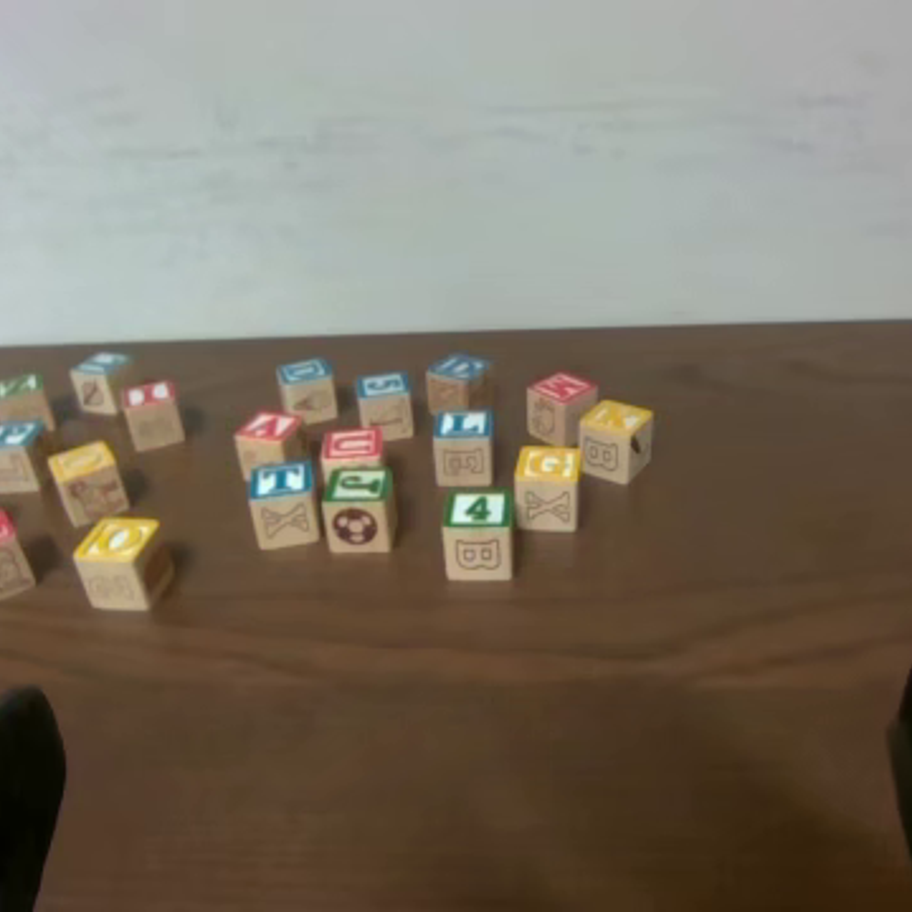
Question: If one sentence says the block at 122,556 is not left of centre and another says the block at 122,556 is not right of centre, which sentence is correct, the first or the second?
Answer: the second

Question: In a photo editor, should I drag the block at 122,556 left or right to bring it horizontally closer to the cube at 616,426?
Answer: right

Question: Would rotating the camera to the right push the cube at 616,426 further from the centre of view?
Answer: no

